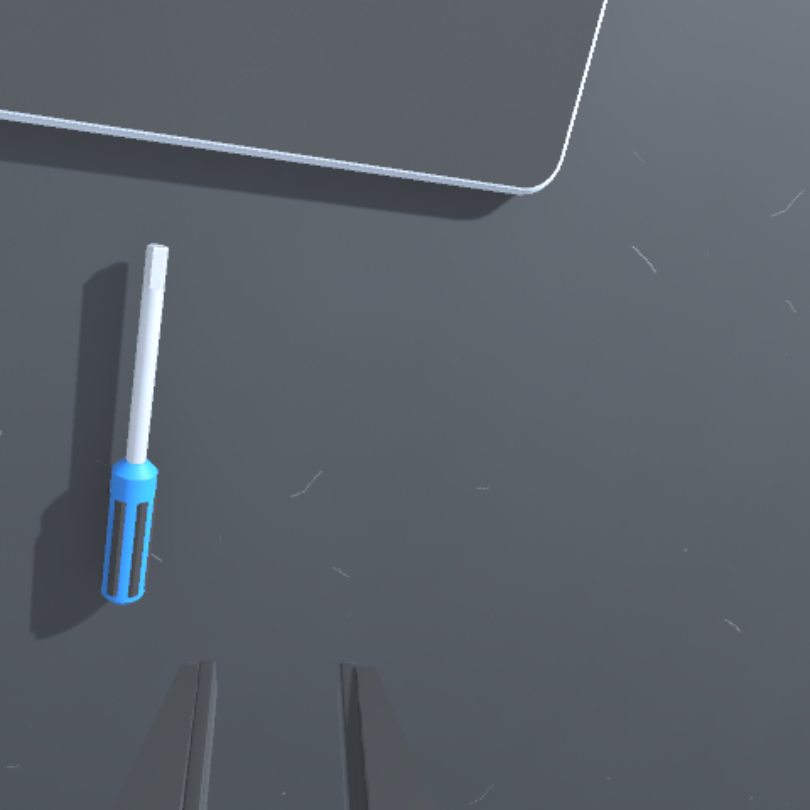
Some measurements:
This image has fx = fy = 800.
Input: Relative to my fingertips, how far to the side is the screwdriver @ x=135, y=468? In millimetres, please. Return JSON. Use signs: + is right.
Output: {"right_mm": -39}
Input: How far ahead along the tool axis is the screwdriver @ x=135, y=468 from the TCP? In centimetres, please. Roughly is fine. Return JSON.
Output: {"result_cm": 9}
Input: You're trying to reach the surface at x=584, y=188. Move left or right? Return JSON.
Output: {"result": "right"}
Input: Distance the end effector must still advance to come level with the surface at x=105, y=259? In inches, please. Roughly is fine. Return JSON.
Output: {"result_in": 4}
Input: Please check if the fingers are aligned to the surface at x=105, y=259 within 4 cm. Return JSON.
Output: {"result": false}
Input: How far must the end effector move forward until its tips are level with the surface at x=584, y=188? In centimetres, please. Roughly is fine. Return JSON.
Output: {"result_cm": 14}
